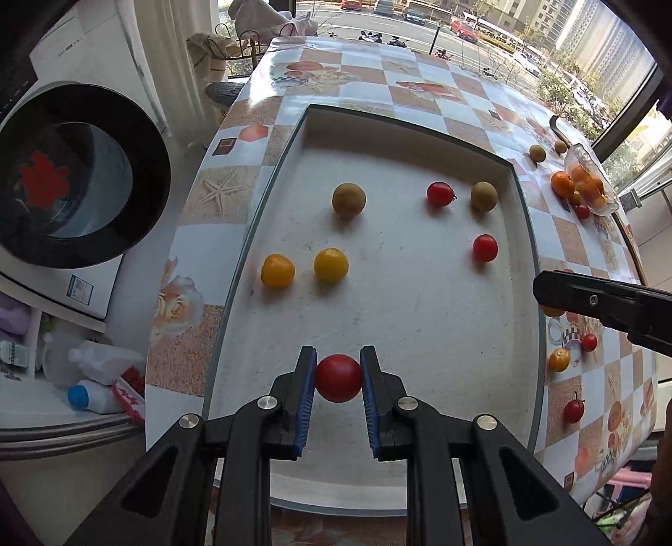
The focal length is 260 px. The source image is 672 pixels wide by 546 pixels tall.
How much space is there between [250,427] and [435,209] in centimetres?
20.3

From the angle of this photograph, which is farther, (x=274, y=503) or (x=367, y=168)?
(x=367, y=168)

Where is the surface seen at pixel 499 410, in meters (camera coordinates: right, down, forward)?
(0.122, 0.094, 0.153)

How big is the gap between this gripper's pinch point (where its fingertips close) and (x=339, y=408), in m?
0.042

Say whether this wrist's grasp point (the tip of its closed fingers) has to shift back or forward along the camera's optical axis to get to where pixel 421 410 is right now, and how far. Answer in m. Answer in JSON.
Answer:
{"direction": "back", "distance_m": 0.057}

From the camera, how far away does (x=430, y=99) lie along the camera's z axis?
27.2 centimetres

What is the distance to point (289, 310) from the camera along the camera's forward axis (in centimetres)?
16.4

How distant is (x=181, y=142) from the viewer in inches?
33.61

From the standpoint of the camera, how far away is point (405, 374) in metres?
0.156

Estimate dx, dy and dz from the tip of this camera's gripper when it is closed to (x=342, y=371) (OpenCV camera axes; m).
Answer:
(0.002, 0.002, -0.021)

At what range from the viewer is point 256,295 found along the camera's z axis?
0.541 ft

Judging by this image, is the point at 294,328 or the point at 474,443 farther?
the point at 294,328

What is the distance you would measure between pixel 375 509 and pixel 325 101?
1.217 feet

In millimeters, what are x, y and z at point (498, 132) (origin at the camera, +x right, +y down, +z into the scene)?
(230, -222, 270)

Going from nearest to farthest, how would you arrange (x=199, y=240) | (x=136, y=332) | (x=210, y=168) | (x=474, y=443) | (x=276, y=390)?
1. (x=474, y=443)
2. (x=276, y=390)
3. (x=199, y=240)
4. (x=210, y=168)
5. (x=136, y=332)

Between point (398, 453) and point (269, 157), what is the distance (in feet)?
0.772

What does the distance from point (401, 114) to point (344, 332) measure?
258 millimetres

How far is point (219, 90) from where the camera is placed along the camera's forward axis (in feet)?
2.089

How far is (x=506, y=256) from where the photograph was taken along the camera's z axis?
19.7cm

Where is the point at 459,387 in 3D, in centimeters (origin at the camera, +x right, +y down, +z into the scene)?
(8.3, 6.9, 15.6)

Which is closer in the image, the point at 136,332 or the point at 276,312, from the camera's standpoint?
the point at 276,312

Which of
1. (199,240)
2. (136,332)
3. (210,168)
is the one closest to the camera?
(199,240)

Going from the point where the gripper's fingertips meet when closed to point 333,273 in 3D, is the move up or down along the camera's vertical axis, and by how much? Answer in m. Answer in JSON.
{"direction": "up", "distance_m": 0.043}

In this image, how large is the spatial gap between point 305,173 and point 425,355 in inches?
6.69

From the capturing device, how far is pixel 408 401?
0.257 ft

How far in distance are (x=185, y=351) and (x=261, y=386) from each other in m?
0.059

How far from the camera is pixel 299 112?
23.4 cm
